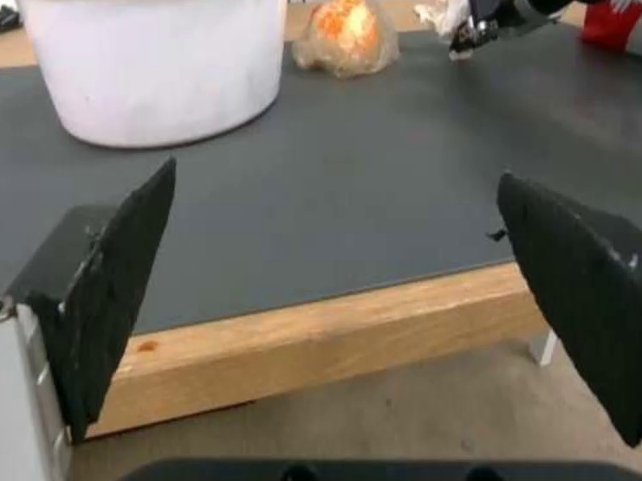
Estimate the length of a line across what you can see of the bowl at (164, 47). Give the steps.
Physical size ≈ 18.2 cm
Edge pixels: (34, 53), (284, 42)
Size in pixels = √((284 - 34)² + (53 - 42)²) = 250 px
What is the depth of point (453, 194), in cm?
25.2
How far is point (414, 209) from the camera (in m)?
0.241
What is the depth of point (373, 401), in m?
1.077
